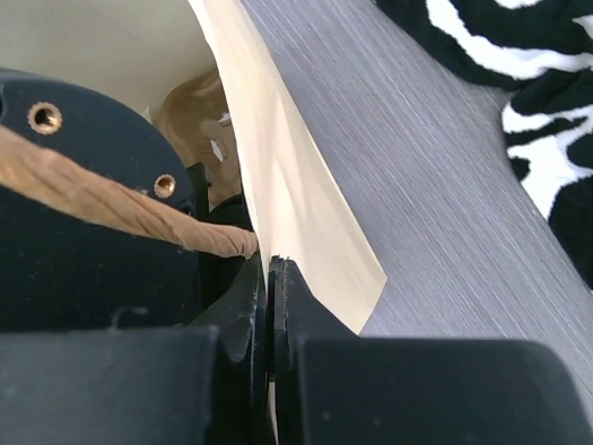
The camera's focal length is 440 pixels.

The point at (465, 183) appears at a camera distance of 40.1 centimeters.
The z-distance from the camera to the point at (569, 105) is 34.1 centimeters.
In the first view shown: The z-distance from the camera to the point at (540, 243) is 39.9 centimeters.
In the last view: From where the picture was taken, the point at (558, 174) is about 38.3 centimeters away.
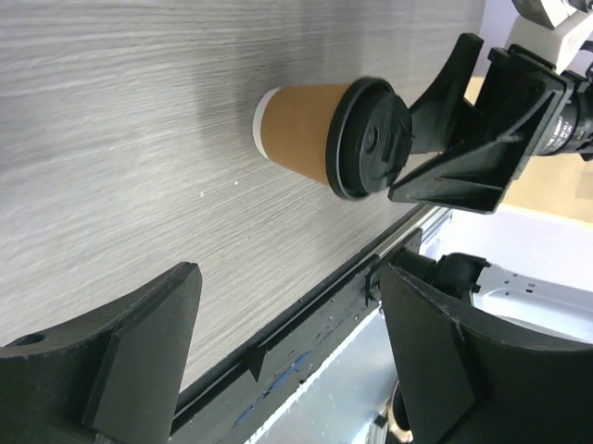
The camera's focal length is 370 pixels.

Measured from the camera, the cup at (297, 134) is 25.9 centimeters away.
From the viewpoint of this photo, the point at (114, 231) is 23.1 centimeters away.
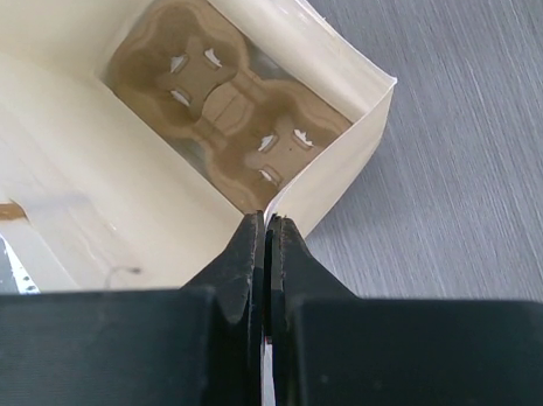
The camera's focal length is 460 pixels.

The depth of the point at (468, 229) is 39.9 centimeters.
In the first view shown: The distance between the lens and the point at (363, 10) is 41.2 centimeters.
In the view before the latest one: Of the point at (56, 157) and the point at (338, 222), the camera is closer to the point at (56, 157).
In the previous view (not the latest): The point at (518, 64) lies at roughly 24.7 centimeters from the camera.
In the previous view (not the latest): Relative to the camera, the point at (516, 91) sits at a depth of 23.1 centimeters.
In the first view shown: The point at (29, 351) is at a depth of 3.3 centimeters.
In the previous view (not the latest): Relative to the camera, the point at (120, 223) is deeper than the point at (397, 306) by 10.6 centimeters.
